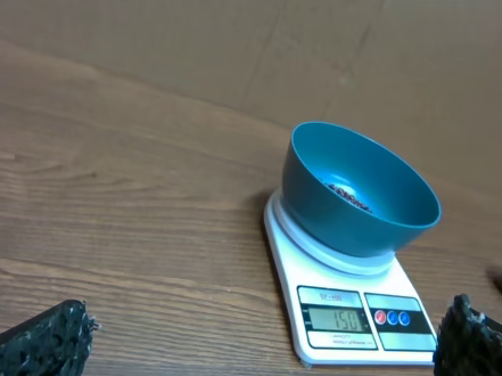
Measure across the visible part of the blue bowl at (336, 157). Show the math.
Actual size ≈ 13.7 cm
Edges: (288, 150), (415, 237)
Size in pixels = √((415 - 288)² + (237 - 150)²) = 154 px
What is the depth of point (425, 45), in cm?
62.0
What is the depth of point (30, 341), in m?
0.073
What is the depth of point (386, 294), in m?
0.361
